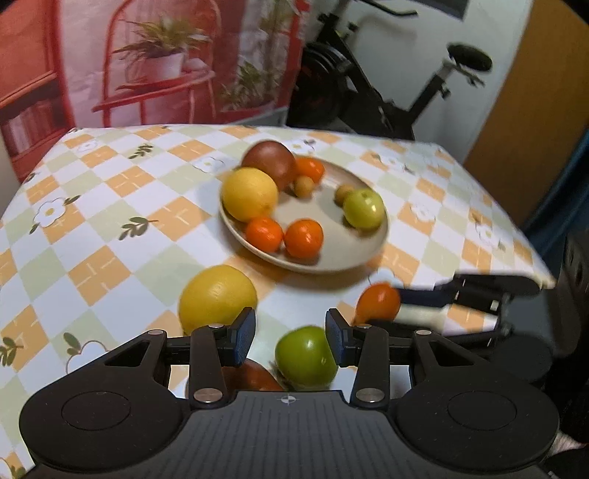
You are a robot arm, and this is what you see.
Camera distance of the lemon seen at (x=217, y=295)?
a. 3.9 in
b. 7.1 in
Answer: b
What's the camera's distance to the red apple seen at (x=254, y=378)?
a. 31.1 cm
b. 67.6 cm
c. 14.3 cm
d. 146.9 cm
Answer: c
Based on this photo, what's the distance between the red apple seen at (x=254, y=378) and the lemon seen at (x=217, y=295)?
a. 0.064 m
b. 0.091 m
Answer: a
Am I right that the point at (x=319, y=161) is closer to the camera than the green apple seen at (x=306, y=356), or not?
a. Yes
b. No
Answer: b
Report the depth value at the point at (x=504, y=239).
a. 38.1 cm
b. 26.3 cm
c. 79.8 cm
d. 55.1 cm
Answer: a
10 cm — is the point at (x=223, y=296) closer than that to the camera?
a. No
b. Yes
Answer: a
